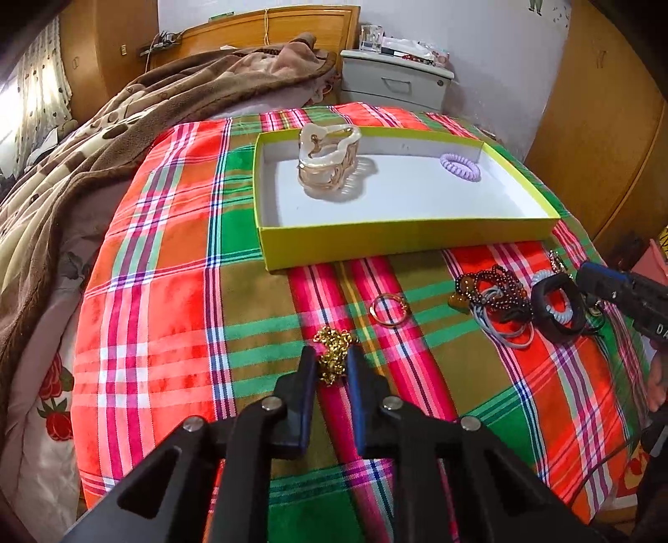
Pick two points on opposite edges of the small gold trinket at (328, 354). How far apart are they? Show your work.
Physical span ≈ 2.7 cm
Opposite edges: (321, 380), (336, 330)
Span in the image = √((336 - 321)² + (380 - 330)²) = 52 px
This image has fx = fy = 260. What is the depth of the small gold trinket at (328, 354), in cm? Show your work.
Distance = focal length × physical span / span in the image = 260 × 2.7 / 52 = 13.5 cm
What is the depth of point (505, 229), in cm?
16.6
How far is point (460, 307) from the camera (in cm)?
15.0
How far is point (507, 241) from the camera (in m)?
0.185
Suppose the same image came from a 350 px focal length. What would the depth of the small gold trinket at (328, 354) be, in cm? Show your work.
Distance = focal length × physical span / span in the image = 350 × 2.7 / 52 = 18.2 cm
